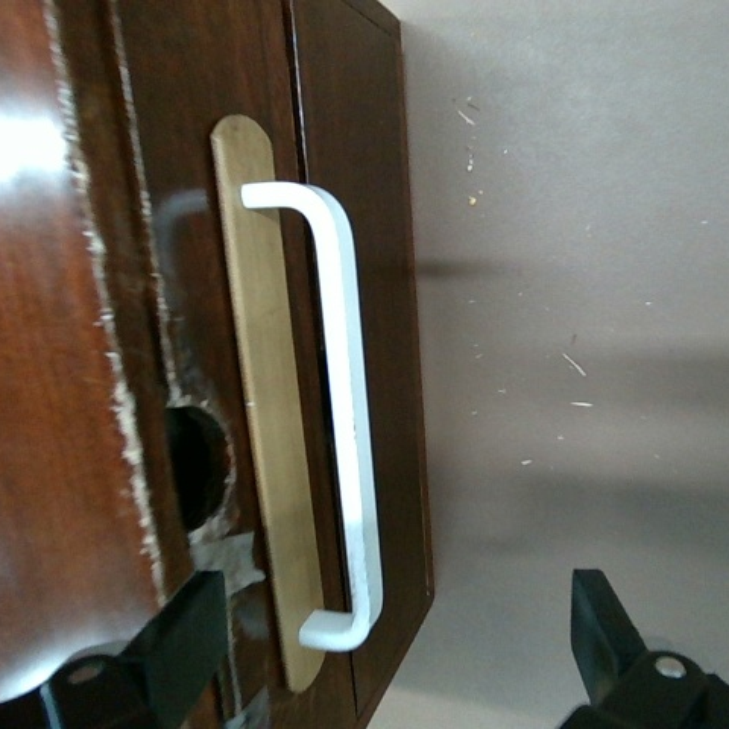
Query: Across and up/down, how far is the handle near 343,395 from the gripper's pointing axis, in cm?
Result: left by 1.8 cm and up by 5.3 cm
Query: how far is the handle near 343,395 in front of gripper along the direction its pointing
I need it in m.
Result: 0.024 m
